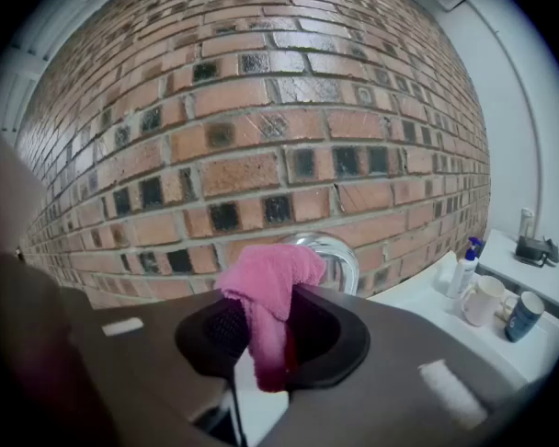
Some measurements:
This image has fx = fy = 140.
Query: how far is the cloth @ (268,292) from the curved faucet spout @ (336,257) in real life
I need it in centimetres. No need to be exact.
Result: Roughly 9 cm.
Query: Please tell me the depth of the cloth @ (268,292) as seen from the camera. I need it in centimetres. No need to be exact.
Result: Roughly 8 cm.
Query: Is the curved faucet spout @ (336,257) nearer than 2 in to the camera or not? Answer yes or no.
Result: No.
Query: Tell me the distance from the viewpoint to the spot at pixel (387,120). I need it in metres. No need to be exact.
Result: Roughly 0.18 m.
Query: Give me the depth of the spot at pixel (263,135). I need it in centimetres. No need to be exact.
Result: Roughly 17 cm.
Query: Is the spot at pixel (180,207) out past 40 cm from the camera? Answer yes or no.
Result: No.
